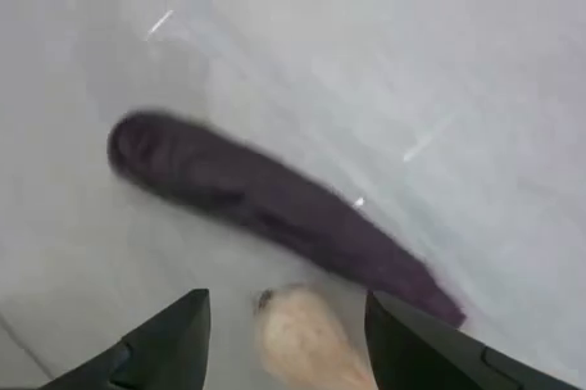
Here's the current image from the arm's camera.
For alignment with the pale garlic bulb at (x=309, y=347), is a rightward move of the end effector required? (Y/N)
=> Y
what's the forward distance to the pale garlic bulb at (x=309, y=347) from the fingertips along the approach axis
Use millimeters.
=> Around 33 millimeters forward.
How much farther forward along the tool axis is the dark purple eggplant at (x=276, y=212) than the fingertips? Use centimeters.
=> It's 6.1 centimeters.
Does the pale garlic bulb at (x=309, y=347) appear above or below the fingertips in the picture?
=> In the picture, the pale garlic bulb at (x=309, y=347) is below the fingertips.
